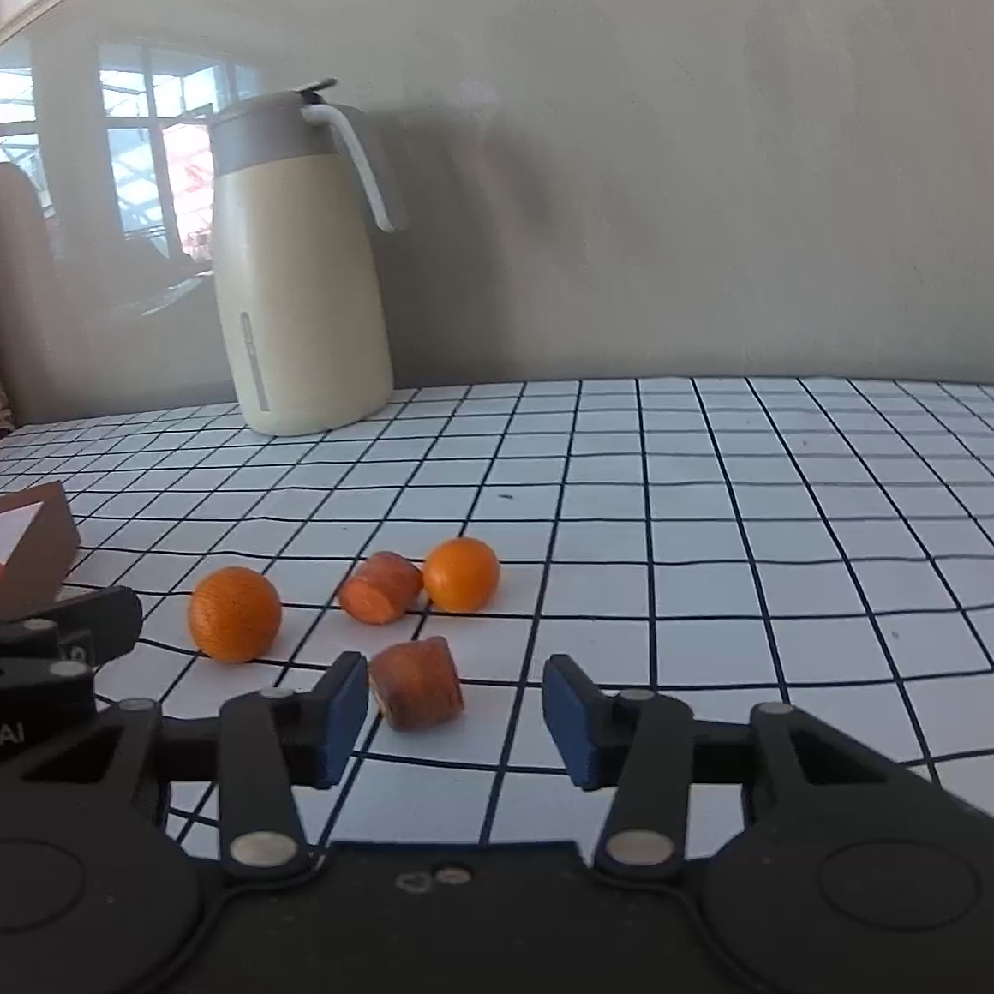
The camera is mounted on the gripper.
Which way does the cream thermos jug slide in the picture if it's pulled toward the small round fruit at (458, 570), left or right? Right
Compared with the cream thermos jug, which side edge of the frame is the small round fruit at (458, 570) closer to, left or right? Right
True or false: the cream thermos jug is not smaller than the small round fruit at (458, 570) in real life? True
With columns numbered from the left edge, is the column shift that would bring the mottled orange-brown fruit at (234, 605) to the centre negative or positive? Positive
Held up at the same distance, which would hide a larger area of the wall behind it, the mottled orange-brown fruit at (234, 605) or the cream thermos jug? The cream thermos jug
